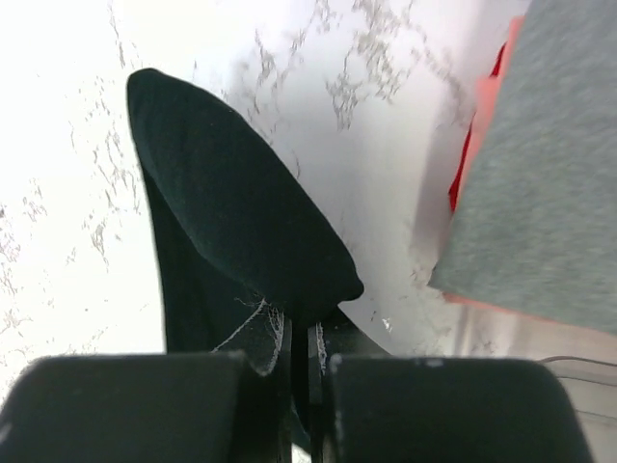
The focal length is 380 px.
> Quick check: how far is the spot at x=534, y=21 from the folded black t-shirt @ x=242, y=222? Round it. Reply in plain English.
It comes to 22 centimeters.
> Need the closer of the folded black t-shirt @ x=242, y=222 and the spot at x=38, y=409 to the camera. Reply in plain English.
The spot at x=38, y=409 is nearer the lens.
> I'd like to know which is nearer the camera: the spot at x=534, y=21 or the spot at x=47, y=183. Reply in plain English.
That would be the spot at x=534, y=21.
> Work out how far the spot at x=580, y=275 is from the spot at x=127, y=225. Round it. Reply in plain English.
Roughly 37 centimeters in a straight line.
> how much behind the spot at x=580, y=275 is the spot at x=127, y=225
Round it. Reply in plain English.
Approximately 15 centimeters.
